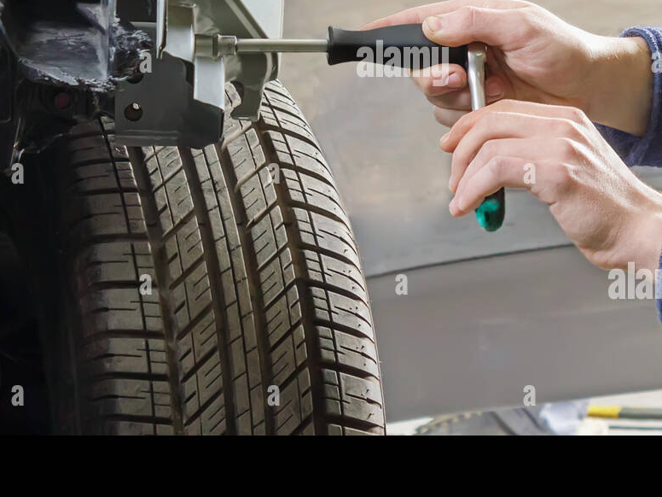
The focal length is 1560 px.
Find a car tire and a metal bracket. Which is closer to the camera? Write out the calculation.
Car tire: pixel (210, 289), depth ≈ 112.9 cm
Metal bracket: pixel (204, 50), depth ≈ 97.4 cm
Compare the depths: 97.4 < 112.9
Closer to the camera: metal bracket
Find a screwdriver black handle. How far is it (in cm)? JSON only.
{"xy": [391, 47], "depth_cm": 98.4}
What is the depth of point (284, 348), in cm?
115.0
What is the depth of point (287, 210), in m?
1.17
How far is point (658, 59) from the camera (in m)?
1.10
